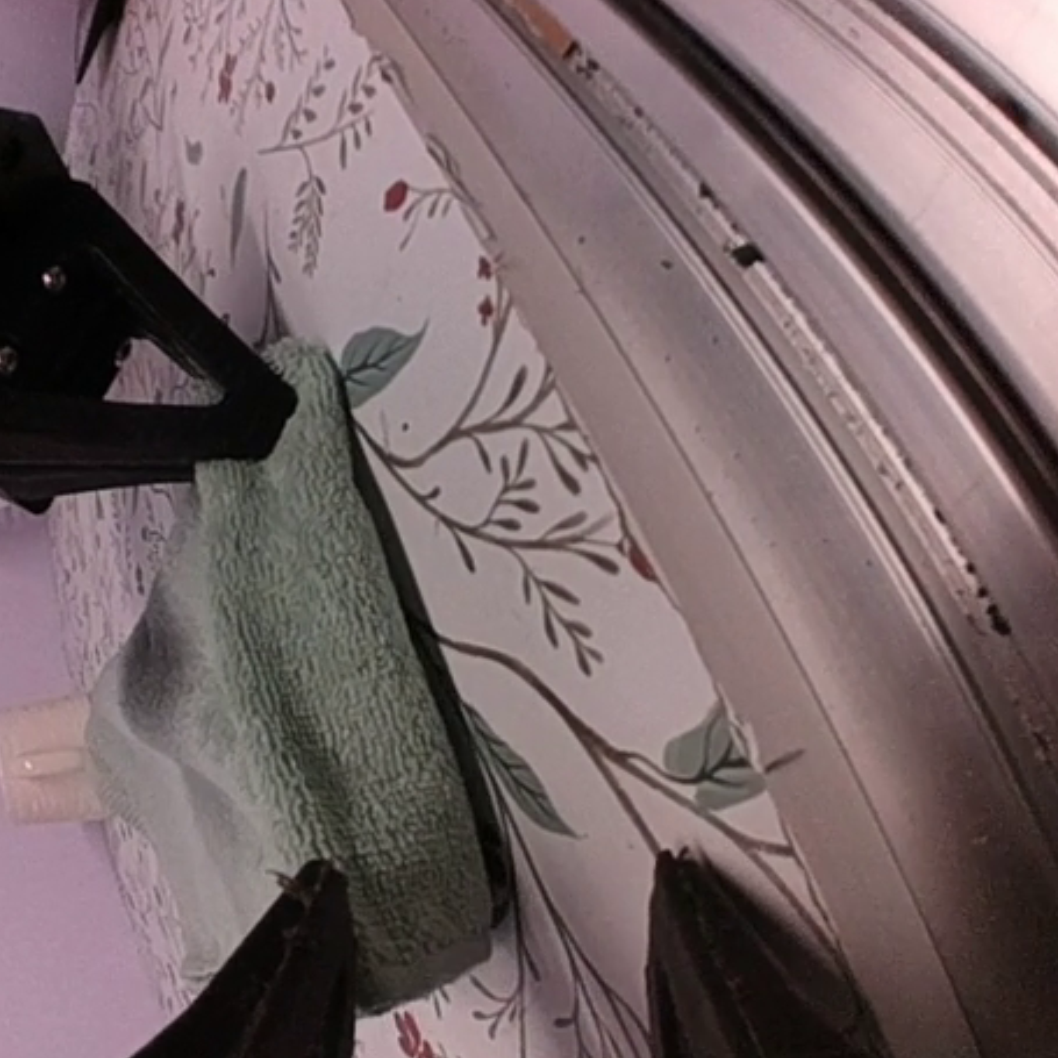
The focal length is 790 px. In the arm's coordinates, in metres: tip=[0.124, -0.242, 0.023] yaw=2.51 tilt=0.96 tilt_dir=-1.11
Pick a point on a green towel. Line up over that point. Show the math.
Green towel: pixel (266, 726)
Spot straight below the gripper: (607, 852)
Gap right in the image: about -0.044 m
Gap up in the image: about 0.014 m
Image right, in the arm's axes = (cos(yaw), sin(yaw)) = (cos(2.51), sin(2.51)) = (-0.807, 0.590)
Image up, in the arm's axes = (-sin(yaw), cos(yaw)) = (-0.590, -0.807)
Move = gap right * image right + gap up * image up = -0.044 * (-0.807, 0.590) + 0.014 * (-0.590, -0.807) = (0.027, -0.037) m
Target = tip + move = (0.124, -0.242) + (0.027, -0.037) = (0.151, -0.279) m
Distance to move = sqrt(0.027^2 + (-0.037)^2) = 0.046 m
Lined up before the move (within 0.02 m)? 0.046 >= 0.02, so no
